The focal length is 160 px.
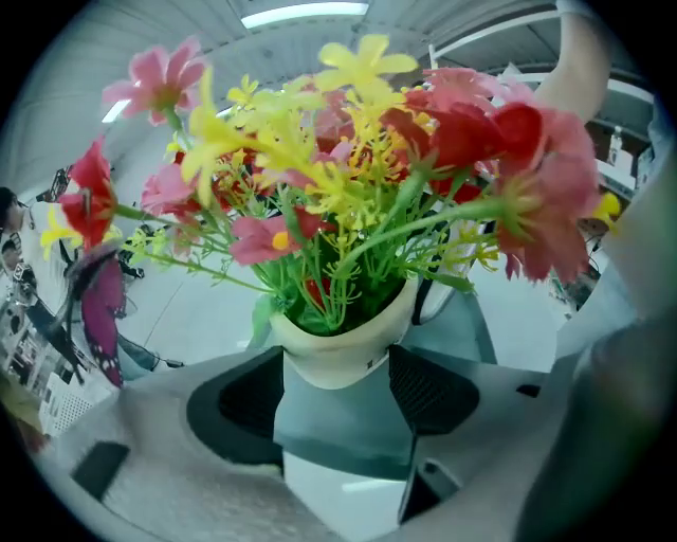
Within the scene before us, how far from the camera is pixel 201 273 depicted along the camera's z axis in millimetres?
1598
